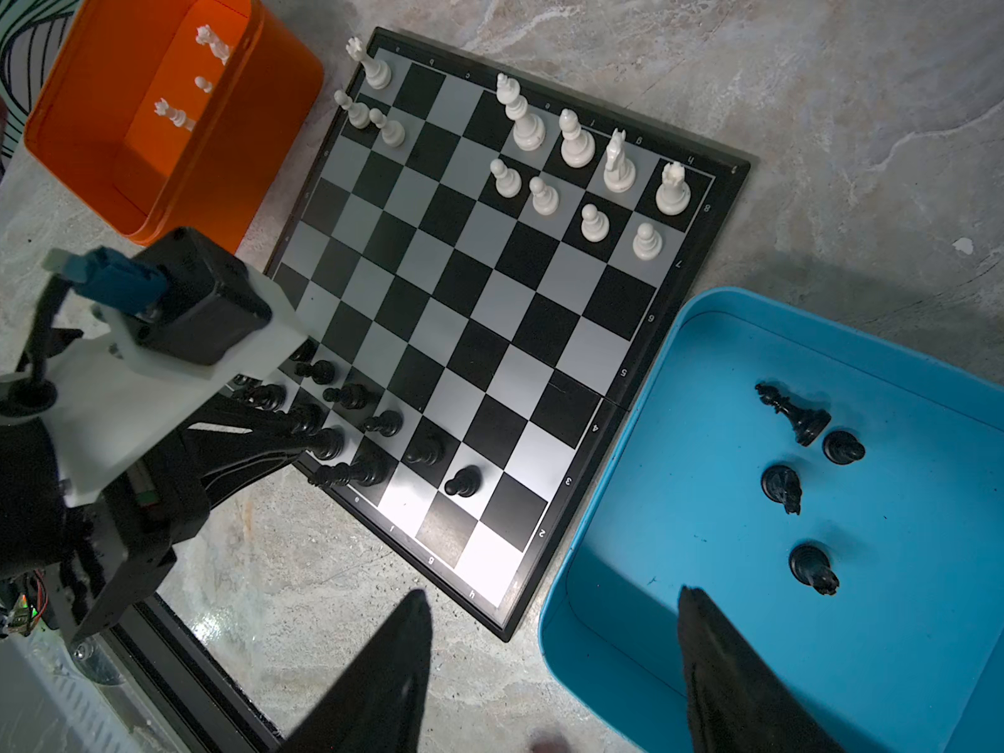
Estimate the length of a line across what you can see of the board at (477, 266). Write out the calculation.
Real size ~ 28.2 cm
Edges: (353, 514), (566, 92)
Apparent size = sqrt((566 - 353)**2 + (514 - 92)**2) = 473 px
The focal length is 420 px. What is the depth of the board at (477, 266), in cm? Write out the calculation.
Distance = focal length * real size / apparent size = 420 * 28.2 / 473 = 25.0 cm
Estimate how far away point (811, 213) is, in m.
0.231
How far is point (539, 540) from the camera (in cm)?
23.7
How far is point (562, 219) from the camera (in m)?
0.252
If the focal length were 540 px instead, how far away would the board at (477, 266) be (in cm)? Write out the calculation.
Distance = focal length * real size / apparent size = 540 * 28.2 / 473 = 32.2 cm
